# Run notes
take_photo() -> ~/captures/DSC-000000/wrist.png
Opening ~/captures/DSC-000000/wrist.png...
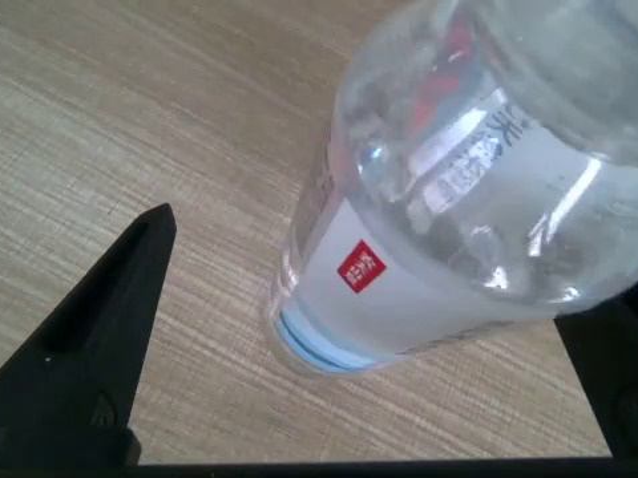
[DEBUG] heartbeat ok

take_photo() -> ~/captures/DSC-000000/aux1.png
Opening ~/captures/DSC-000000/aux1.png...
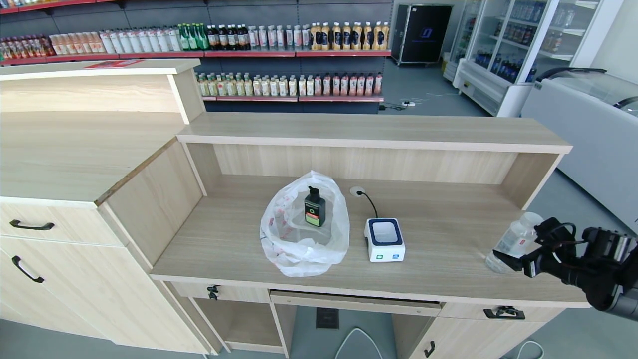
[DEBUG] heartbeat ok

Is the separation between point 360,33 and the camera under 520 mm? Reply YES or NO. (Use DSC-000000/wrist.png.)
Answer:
YES.
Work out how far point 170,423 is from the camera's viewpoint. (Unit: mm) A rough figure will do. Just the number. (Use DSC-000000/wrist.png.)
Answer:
174
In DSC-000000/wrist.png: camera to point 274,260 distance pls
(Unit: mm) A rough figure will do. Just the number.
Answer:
209
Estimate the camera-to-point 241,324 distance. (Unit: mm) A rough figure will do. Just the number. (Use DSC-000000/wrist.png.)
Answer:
196
